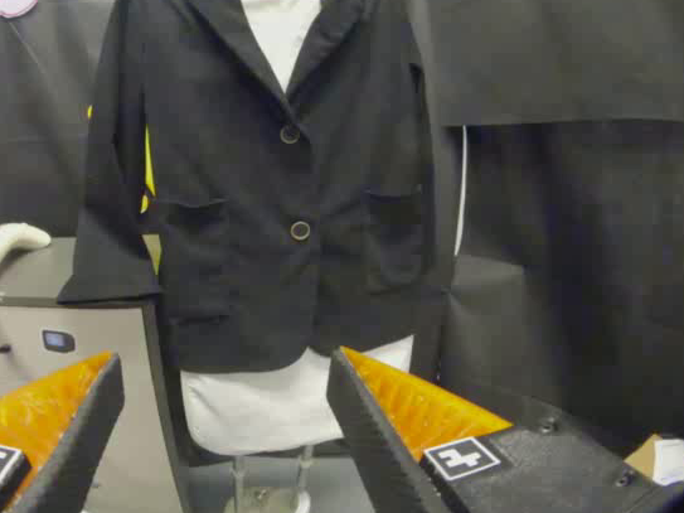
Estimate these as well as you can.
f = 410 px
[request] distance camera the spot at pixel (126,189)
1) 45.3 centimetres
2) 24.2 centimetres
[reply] 1
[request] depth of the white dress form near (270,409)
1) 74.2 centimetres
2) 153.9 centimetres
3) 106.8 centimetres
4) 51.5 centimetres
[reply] 4
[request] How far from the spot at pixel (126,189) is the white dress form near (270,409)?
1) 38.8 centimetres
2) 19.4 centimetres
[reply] 1
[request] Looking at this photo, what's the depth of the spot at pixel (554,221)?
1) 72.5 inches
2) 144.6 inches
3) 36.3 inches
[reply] 3
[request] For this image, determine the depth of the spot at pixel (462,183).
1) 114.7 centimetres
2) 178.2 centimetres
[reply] 1
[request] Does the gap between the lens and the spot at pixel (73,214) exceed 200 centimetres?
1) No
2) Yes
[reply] 1
